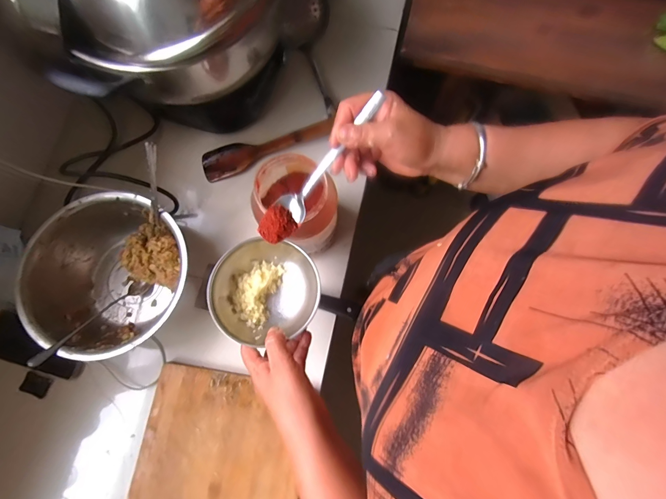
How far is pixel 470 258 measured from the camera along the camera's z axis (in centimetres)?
24.1

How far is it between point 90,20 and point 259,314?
1.371 ft

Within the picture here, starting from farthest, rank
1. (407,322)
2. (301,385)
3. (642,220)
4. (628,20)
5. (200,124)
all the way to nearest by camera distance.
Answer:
(628,20) > (200,124) > (301,385) > (407,322) > (642,220)

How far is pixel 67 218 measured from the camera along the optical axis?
1.670 feet

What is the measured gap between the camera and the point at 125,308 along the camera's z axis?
0.561m

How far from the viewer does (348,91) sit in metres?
0.716

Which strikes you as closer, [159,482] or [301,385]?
[301,385]

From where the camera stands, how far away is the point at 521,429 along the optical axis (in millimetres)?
169

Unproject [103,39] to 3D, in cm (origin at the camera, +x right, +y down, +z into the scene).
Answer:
(-29.4, -27.0, 41.6)

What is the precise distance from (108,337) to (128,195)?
0.745 ft

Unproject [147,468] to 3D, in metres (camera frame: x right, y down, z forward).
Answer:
(-0.283, 0.334, 0.494)

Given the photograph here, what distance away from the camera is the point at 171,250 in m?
0.527

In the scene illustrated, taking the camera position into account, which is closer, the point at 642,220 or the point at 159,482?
the point at 642,220

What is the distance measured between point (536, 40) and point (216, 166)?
27.63 inches

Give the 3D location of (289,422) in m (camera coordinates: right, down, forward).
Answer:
(-0.044, 0.176, 0.329)

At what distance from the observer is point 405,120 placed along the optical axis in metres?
0.306

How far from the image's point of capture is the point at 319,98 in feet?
2.121

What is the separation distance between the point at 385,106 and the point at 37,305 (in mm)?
577

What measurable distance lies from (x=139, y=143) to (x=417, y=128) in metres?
0.550

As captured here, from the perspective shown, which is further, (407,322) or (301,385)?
(301,385)

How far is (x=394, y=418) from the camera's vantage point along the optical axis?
0.754ft

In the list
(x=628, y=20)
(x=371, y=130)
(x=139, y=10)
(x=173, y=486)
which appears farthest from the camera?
(x=628, y=20)

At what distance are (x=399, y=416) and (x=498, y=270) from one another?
0.404ft
